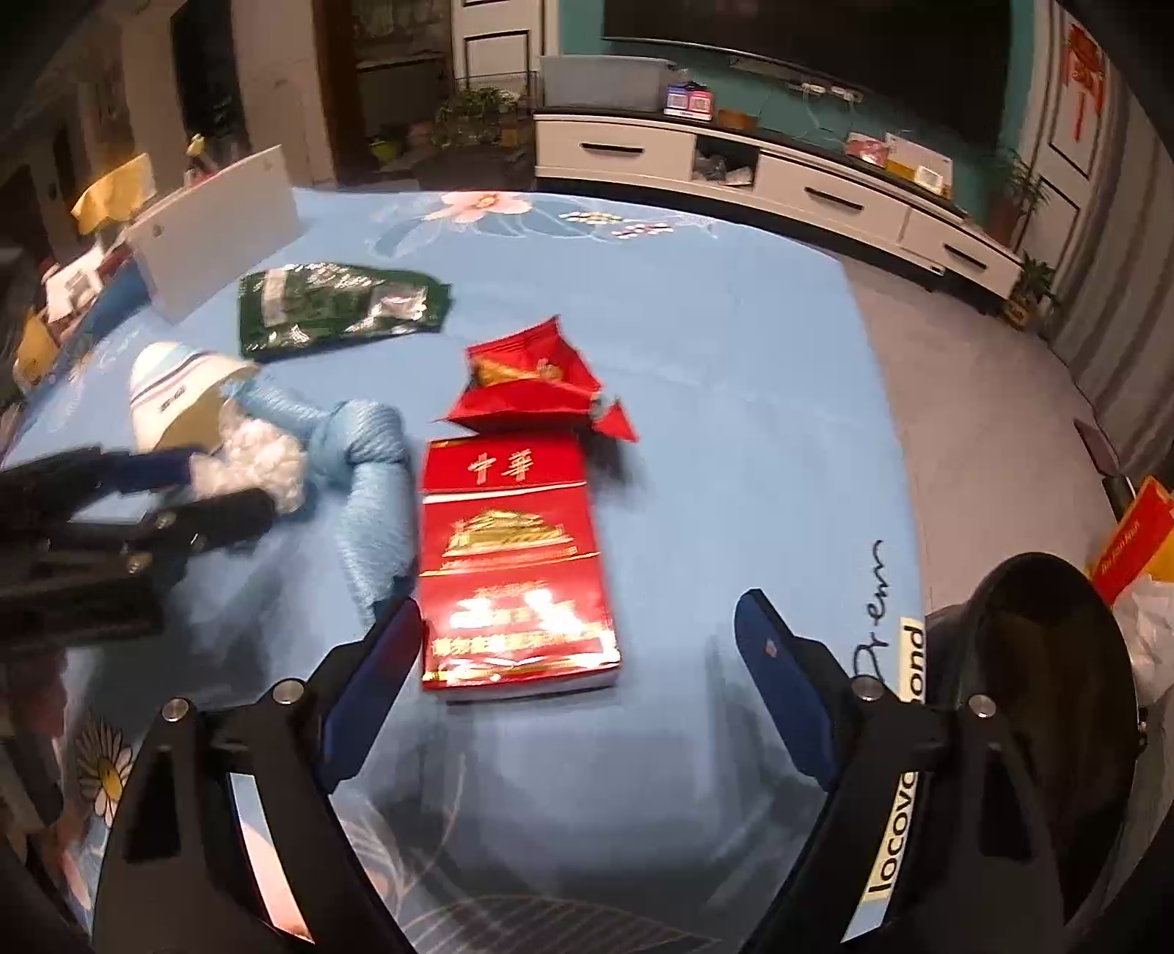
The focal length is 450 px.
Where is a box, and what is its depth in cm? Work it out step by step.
Position in the image: (511, 568)
Opposite edges: (419, 572), (599, 557)
Size in the image = sqrt((599 - 419)**2 + (572 - 557)**2) = 181 px
Real size ~ 5.4 cm
Depth = focal length * real size / size in the image = 450 * 5.4 / 181 = 13.4 cm
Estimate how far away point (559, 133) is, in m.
1.324
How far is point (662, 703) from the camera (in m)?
0.125
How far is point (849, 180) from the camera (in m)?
1.137
